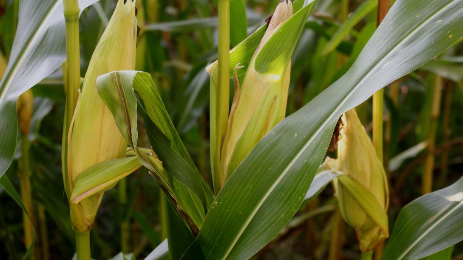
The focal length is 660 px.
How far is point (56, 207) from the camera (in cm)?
130.8
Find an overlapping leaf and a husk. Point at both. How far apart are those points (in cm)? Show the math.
Overlapping leaf: at (163, 143), depth: about 71.8 cm
Husk: at (364, 174), depth: about 82.7 cm
Offset in the image plane: about 24.4 cm
Depth offset = 82.7 - 71.8 = 10.9 cm
Total distance = sqrt(offset in the image plane^2 + depth offset^2) = sqrt(24.4^2 + 10.9^2) = 26.7 cm
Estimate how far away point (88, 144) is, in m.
0.731
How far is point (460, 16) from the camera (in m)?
0.716
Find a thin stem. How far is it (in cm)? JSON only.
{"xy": [432, 136], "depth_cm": 152.0}
